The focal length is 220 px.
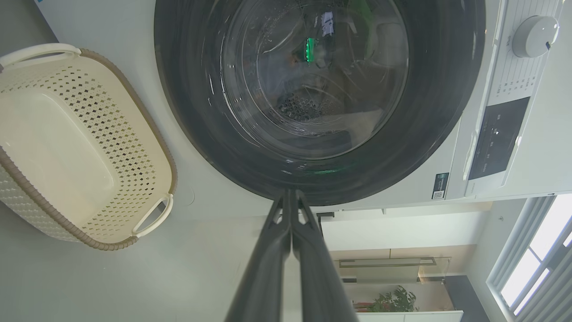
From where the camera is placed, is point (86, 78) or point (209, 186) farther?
point (209, 186)

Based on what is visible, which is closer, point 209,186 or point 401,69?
point 401,69

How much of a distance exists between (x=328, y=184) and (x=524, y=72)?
413 mm

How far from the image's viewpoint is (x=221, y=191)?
46.3cm

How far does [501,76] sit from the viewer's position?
0.369m

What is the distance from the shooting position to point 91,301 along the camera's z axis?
423 mm

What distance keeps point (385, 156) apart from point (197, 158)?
0.350 m

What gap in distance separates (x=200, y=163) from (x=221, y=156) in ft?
0.176

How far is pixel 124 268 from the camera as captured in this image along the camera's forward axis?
500 millimetres

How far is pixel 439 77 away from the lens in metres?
0.310

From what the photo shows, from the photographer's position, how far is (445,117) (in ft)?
1.073

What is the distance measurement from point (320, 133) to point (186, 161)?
0.270 metres

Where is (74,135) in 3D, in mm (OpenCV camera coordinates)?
(-350, -59, 344)

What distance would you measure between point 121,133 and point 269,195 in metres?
0.287

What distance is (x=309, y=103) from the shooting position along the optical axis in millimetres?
389

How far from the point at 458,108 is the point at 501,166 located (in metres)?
0.265

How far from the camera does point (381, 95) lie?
1.173ft

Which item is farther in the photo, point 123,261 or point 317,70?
point 123,261

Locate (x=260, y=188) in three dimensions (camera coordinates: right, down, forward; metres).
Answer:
(-0.052, 0.033, 0.428)

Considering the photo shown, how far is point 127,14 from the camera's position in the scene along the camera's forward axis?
306mm

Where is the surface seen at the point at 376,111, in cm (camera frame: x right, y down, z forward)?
(15.3, -10.3, 36.9)
